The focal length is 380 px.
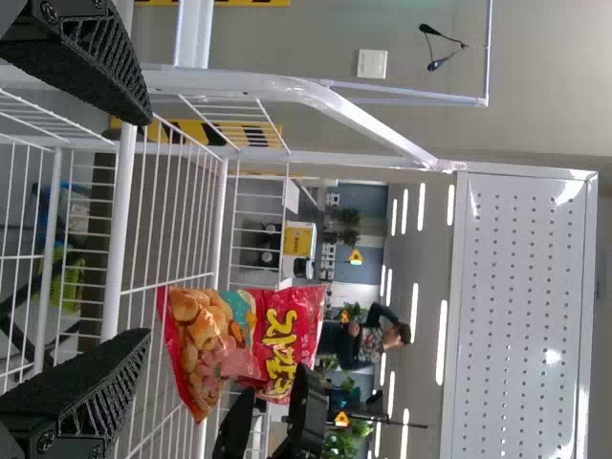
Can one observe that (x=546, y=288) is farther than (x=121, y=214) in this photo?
Yes

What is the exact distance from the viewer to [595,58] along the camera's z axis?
147.3cm

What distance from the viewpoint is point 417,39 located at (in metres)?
1.560

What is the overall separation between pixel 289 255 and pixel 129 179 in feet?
15.003

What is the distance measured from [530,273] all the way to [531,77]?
1324mm

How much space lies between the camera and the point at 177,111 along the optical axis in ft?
5.553

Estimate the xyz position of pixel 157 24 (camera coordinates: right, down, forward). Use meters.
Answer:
(-0.670, -0.912, 1.685)

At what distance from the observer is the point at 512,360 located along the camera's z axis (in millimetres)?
516

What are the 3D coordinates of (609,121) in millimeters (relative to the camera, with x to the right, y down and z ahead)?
(1188, -406, 1452)

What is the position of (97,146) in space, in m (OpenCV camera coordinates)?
(-0.326, -0.124, 0.584)

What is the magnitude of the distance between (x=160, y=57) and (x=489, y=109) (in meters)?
1.436

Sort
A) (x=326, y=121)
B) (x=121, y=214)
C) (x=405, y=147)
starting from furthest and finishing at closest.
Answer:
1. (x=326, y=121)
2. (x=405, y=147)
3. (x=121, y=214)

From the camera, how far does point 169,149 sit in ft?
1.894

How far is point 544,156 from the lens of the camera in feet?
4.922

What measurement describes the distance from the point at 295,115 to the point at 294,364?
1313 mm

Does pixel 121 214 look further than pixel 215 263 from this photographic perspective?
No

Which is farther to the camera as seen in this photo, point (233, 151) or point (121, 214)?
point (233, 151)

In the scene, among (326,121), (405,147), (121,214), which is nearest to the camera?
(121,214)

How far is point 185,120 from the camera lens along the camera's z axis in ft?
5.463

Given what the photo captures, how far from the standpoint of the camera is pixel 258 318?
1.537 feet

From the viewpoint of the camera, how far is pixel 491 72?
4.977 feet

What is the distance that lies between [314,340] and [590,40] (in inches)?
68.22

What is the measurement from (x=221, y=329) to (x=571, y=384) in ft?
1.568
